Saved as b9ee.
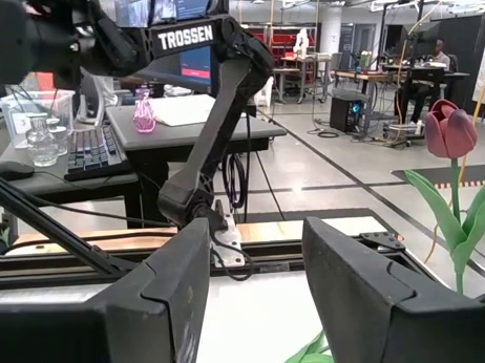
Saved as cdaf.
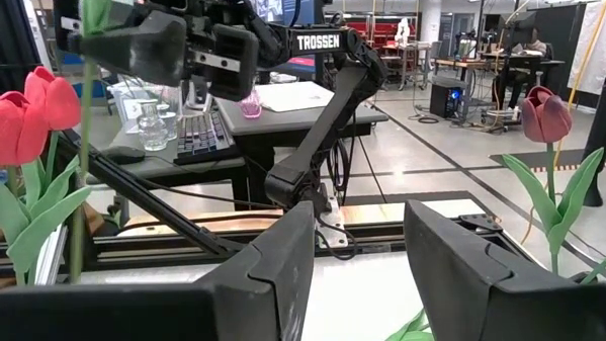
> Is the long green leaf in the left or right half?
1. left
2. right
1.
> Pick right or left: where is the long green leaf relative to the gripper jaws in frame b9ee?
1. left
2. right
2.
